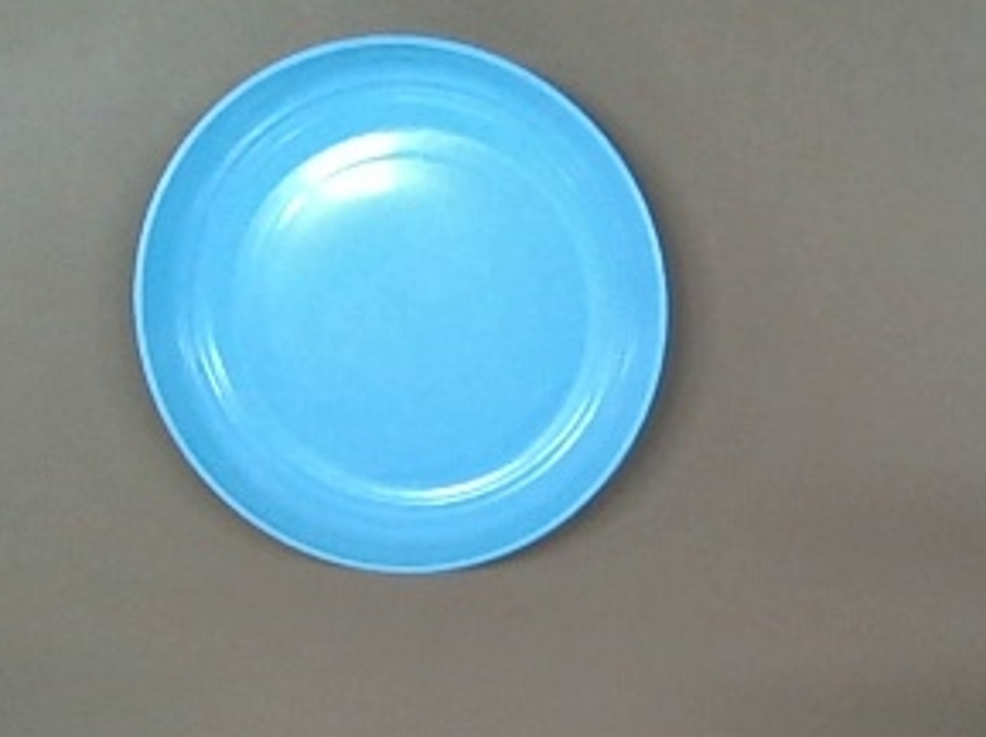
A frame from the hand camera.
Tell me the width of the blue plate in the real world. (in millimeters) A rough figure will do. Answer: 200 mm
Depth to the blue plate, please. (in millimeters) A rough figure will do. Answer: 510 mm
